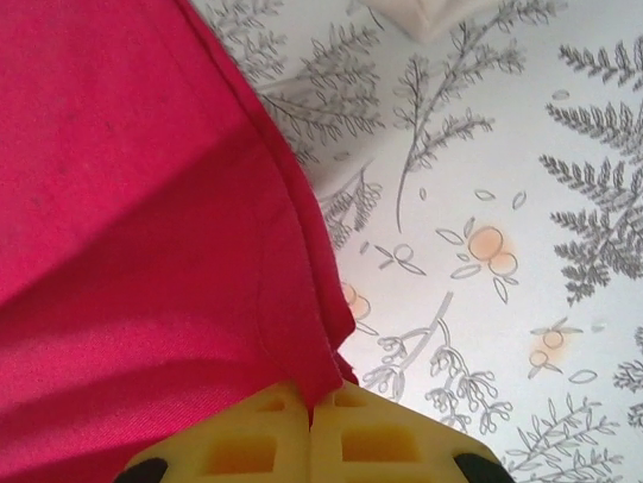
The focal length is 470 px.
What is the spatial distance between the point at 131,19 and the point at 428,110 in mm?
123

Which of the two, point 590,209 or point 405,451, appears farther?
point 590,209

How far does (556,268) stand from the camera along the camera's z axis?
0.172 meters

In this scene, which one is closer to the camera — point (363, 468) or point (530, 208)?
point (363, 468)

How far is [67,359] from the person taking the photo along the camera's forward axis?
199 millimetres

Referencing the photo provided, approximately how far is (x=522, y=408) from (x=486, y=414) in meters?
0.013

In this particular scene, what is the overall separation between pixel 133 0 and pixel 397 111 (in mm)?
114

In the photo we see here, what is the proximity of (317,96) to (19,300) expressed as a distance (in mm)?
160

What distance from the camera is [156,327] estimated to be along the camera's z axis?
0.190 m

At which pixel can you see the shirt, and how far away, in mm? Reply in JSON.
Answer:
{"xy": [74, 202], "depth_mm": 194}

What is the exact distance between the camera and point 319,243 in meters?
0.179

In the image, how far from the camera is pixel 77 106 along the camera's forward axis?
188mm

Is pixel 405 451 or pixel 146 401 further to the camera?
pixel 146 401

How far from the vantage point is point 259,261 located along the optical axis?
180 millimetres

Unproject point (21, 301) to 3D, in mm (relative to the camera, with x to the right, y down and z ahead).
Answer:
(-135, 27, 203)

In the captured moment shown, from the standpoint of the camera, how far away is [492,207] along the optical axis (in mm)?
172

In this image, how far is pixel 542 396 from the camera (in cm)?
17.9

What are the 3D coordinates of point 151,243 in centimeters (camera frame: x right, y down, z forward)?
(-7.0, 0.1, 18.9)
